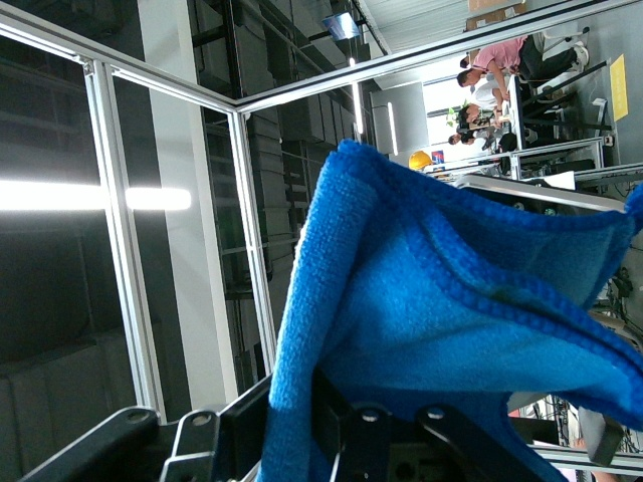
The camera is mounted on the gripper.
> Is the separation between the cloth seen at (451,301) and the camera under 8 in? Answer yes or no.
yes
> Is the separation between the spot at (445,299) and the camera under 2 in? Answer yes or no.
no
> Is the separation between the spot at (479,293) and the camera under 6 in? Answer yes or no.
yes
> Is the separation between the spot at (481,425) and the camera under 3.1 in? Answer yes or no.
no
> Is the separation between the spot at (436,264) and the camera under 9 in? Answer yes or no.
yes
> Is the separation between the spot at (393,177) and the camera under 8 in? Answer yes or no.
yes
